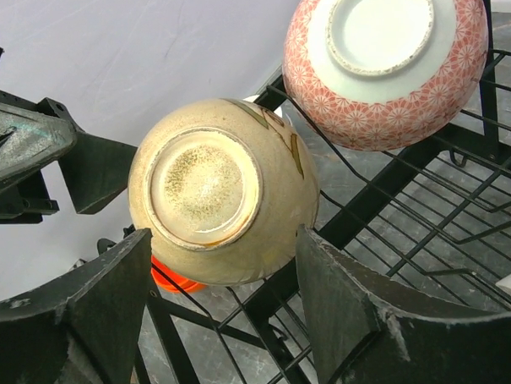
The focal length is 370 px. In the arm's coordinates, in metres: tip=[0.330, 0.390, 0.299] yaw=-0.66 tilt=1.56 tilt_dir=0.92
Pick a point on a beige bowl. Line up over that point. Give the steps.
Beige bowl: pixel (222, 191)
Where the gripper would land: (389, 372)
Gap right in the picture: about -0.004 m
Gap up in the picture: about 0.028 m
Picture right, in the arm's axes = (cos(yaw), sin(yaw)) = (cos(-0.66), sin(-0.66)) = (0.790, -0.613)
Picture up, in the arm's axes = (-sin(yaw), cos(yaw)) = (0.613, 0.790)
Move = gap right * picture right + gap up * picture up = -0.004 * (0.790, -0.613) + 0.028 * (0.613, 0.790) = (0.014, 0.025) m
Goal = tip + move = (0.330, 0.390) + (0.014, 0.025) = (0.344, 0.415) m
Length of the move = sqrt(0.014^2 + 0.025^2) = 0.029 m
Lined up to begin with (within 0.02 m)? 0.029 >= 0.02, so no
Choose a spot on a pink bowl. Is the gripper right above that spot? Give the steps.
Pink bowl: pixel (386, 49)
Where the gripper would land: (389, 372)
Gap right in the picture: about 0.084 m
Gap up in the picture: about 0.081 m
Picture right, in the arm's axes = (cos(yaw), sin(yaw)) = (cos(-0.66), sin(-0.66)) = (0.790, -0.613)
Picture up, in the arm's axes = (-sin(yaw), cos(yaw)) = (0.613, 0.790)
Move = gap right * picture right + gap up * picture up = 0.084 * (0.790, -0.613) + 0.081 * (0.613, 0.790) = (0.116, 0.012) m
Goal = tip + move = (0.330, 0.390) + (0.116, 0.012) = (0.446, 0.402) m
Length of the move = sqrt(0.116^2 + 0.012^2) = 0.117 m
Lined up (within 0.02 m)? 0.117 >= 0.02, so no
